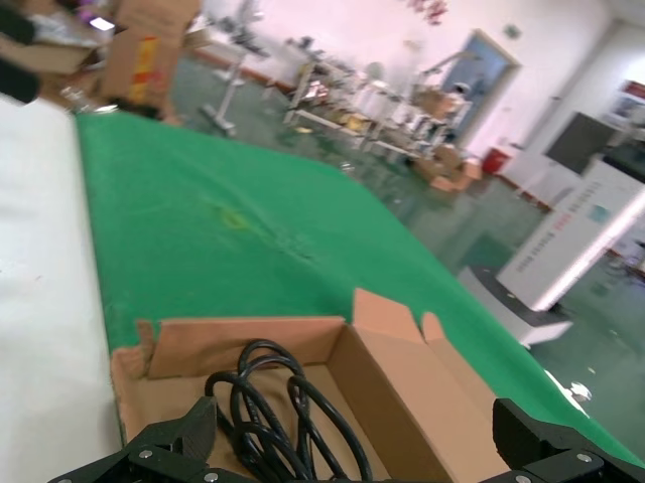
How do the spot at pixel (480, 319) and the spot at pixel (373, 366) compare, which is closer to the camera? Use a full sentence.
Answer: Looking at the spot at pixel (480, 319) and the spot at pixel (373, 366), the camera sits closer to the spot at pixel (373, 366).
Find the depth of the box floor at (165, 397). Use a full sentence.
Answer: The distance between the lens and the box floor at (165, 397) is 0.3 meters.
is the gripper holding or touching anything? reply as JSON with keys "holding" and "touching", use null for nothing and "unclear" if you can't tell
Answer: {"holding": null, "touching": "unclear"}
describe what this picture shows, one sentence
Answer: A tilted wrist-camera view of an open cardboard box with a coiled black cable in it on a green surface, with black gripper fingers at the bottom edge and a cluttered workshop-like room with carts and boxes behind.
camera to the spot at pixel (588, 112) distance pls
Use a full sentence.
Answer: The distance from the camera to the spot at pixel (588, 112) is 5.7 meters.
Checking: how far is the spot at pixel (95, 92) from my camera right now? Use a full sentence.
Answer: As far as I can tell, the spot at pixel (95, 92) is 1.9 meters from the camera.
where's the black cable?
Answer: It's coiled inside the open cardboard box in front of the gripper.
